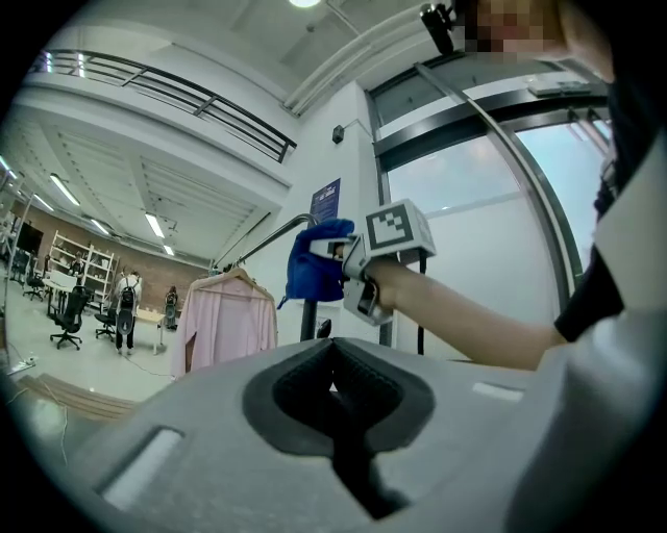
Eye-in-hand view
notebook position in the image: Not found
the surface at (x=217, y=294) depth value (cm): 69.1
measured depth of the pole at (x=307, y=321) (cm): 25.8
